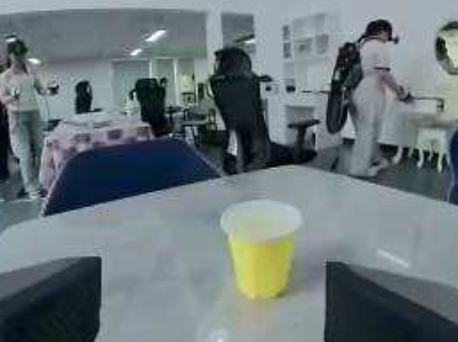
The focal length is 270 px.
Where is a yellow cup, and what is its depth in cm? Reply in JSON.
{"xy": [257, 228], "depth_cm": 24.1}
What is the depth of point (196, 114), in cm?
433.5
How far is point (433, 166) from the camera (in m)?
2.293
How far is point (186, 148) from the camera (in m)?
0.629
